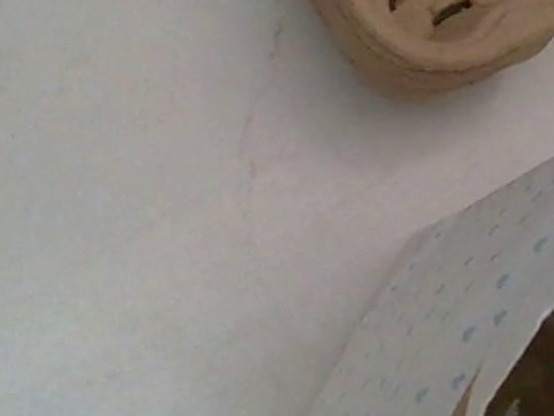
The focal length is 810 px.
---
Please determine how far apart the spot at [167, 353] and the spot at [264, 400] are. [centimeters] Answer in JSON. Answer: {"result_cm": 4.2}
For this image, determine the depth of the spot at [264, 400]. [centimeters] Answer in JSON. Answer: {"result_cm": 32.8}
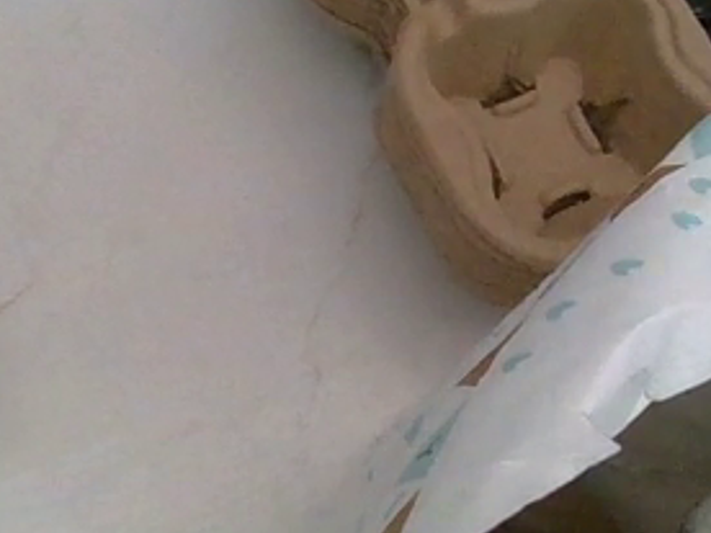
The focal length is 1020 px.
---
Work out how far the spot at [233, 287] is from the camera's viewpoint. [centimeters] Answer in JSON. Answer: {"result_cm": 36.9}
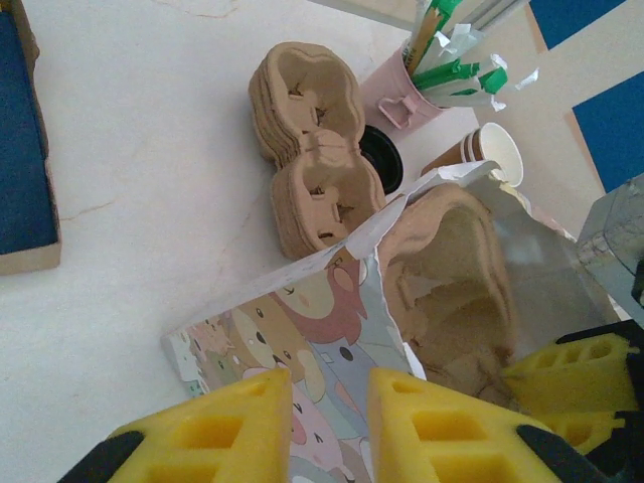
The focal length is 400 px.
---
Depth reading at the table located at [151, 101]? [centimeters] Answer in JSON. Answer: {"result_cm": 37.2}
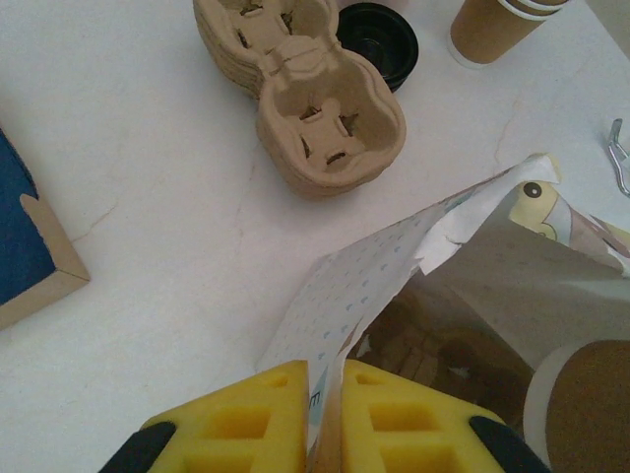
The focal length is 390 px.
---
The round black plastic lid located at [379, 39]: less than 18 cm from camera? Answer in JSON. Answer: {"result": false}
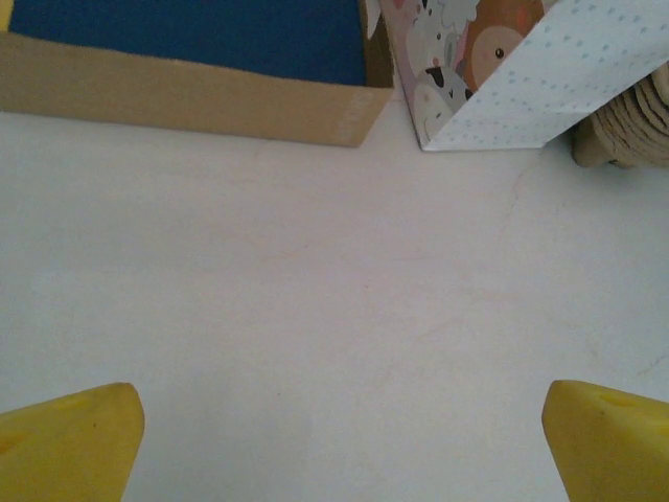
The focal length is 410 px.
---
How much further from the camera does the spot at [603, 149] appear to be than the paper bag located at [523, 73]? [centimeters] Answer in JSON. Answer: {"result_cm": 7.9}
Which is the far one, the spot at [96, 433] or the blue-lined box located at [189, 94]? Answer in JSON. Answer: {"result": "blue-lined box located at [189, 94]"}
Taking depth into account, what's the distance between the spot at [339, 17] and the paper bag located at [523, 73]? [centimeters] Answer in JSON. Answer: {"result_cm": 13.0}
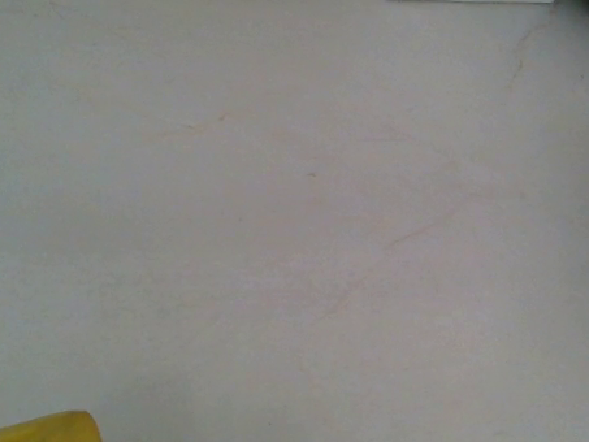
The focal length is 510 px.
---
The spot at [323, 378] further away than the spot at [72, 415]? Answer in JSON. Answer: {"result": true}
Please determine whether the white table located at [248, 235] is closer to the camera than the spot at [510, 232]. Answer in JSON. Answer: {"result": true}
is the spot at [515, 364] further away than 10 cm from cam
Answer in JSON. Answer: {"result": true}
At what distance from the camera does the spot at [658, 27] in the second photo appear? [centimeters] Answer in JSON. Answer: {"result_cm": 33.5}
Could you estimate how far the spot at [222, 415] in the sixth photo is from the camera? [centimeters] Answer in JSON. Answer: {"result_cm": 17.2}
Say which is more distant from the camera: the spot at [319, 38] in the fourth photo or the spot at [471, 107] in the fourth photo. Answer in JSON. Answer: {"result": "spot at [471, 107] in the fourth photo"}
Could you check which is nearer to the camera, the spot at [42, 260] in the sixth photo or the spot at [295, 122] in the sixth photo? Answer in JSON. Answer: {"result": "spot at [42, 260] in the sixth photo"}
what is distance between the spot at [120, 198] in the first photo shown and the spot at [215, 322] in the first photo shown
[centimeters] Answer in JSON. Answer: {"result_cm": 6.3}
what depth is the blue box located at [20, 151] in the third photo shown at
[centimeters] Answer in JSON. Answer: {"result_cm": 28.1}
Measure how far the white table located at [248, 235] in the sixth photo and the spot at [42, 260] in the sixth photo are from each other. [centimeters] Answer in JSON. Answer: {"result_cm": 7.0}
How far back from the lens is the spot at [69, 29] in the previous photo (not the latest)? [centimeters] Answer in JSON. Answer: {"result_cm": 22.2}
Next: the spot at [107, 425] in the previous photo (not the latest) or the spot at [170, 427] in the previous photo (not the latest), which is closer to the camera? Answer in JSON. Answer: {"result": "spot at [107, 425] in the previous photo (not the latest)"}
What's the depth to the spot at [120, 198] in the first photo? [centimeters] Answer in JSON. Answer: {"result_cm": 34.2}
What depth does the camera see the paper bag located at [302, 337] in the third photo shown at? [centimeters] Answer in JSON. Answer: {"result_cm": 16.4}
